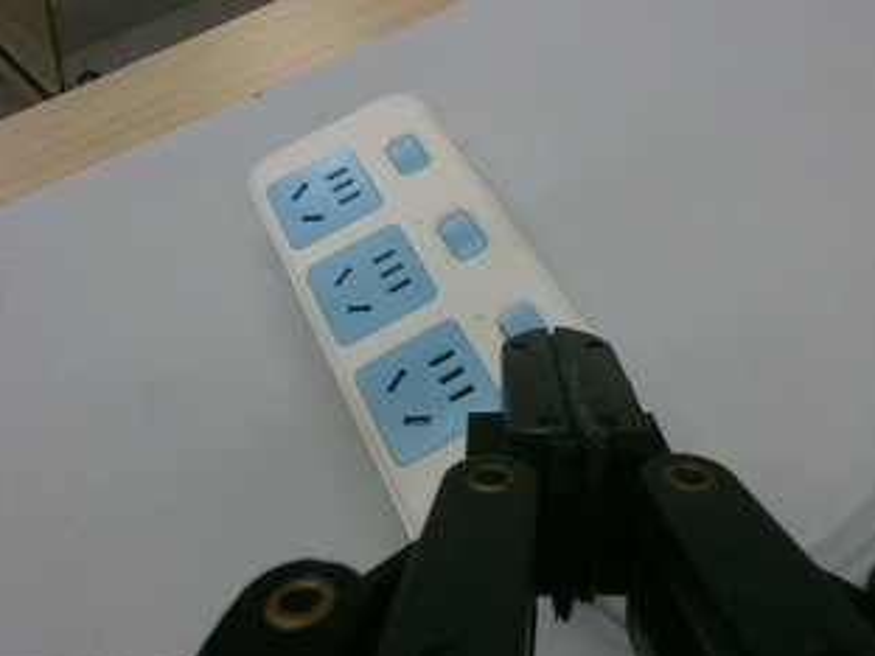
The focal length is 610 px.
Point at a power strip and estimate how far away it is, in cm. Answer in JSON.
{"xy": [422, 281], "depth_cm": 18.8}
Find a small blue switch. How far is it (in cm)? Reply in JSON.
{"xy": [517, 315], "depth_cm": 17.9}
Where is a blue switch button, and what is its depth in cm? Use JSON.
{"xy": [458, 228], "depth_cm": 19.6}
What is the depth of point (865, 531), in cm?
16.9
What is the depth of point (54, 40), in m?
1.545
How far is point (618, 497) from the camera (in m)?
0.080
